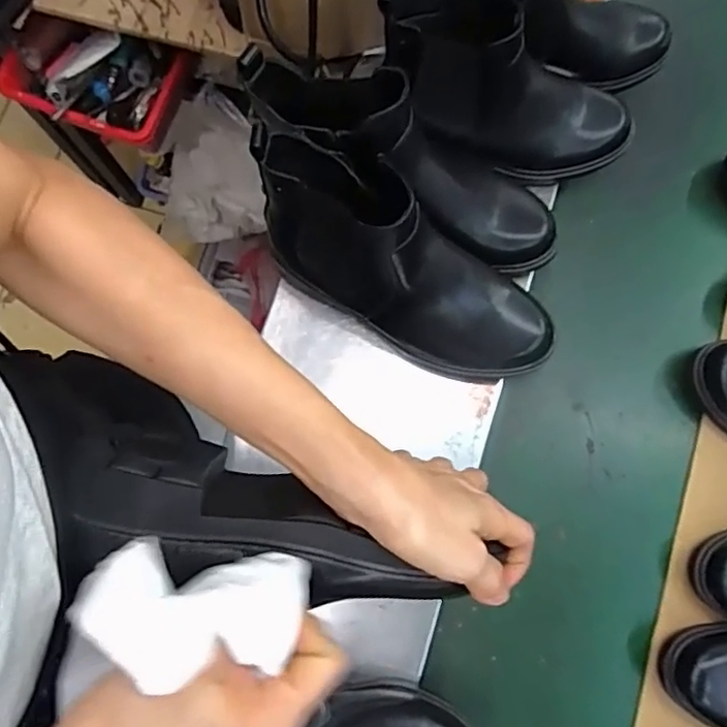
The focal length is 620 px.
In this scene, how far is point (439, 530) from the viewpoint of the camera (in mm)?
288

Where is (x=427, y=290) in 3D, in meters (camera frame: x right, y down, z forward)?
(0.051, -0.058, 0.493)

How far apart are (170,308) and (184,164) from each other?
31.20 inches

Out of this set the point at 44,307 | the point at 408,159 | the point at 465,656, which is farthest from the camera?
the point at 465,656

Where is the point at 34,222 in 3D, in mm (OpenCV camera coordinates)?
(-143, -61, 270)

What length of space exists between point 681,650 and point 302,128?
0.54 m

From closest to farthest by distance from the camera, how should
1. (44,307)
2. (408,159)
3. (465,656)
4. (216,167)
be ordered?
1. (44,307)
2. (408,159)
3. (465,656)
4. (216,167)

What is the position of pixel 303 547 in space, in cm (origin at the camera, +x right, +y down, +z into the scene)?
(-3.0, 9.1, 30.6)

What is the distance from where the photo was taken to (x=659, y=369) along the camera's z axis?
0.62m

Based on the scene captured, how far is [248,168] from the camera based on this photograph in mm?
992

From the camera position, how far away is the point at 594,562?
569mm

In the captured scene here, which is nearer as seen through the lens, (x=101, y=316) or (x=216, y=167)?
(x=101, y=316)

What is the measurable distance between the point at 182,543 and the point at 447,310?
274 mm

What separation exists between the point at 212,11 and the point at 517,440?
2.008 feet

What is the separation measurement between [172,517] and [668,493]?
1.549 ft

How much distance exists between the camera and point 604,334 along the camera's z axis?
2.053 feet

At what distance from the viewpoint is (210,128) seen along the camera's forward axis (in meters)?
0.99

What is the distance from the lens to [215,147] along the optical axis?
39.10 inches

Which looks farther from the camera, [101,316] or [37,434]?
[37,434]

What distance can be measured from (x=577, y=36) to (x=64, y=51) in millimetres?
630

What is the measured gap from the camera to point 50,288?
28.8cm

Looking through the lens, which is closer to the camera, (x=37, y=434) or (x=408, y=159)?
(x=37, y=434)

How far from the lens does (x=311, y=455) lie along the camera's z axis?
0.957ft
